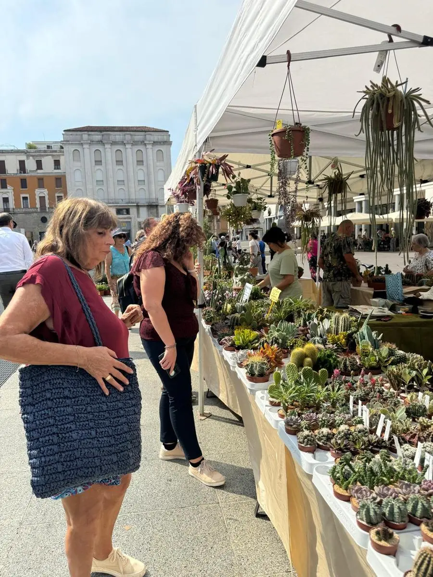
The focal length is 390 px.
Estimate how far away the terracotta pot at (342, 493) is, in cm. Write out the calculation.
Edge pixels: (332, 488), (350, 499)
Real size ~ 6.2 cm
Size in pixels = sqrt((350 - 332)**2 + (499 - 488)**2) = 21 px
Depth = focal length * real size / size in pixels = 390 * 6.2 / 21 = 115.1 cm
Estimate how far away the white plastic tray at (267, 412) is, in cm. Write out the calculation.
Edge pixels: (256, 392), (278, 426)
Real size ~ 19.2 cm
Size in pixels = sqrt((278 - 256)**2 + (426 - 392)**2) = 40 px
Depth = focal length * real size / size in pixels = 390 * 19.2 / 40 = 187.2 cm
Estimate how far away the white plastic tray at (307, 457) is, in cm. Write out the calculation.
Edge pixels: (277, 428), (332, 464)
Real size ~ 23.7 cm
Size in pixels = sqrt((332 - 277)**2 + (464 - 428)**2) = 66 px
Depth = focal length * real size / size in pixels = 390 * 23.7 / 66 = 140.0 cm
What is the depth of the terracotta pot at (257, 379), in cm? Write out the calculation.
Edge pixels: (246, 378), (269, 378)
Real size ~ 12.4 cm
Size in pixels = 269 - 246 = 23 px
Depth = focal length * real size / size in pixels = 390 * 12.4 / 23 = 210.3 cm
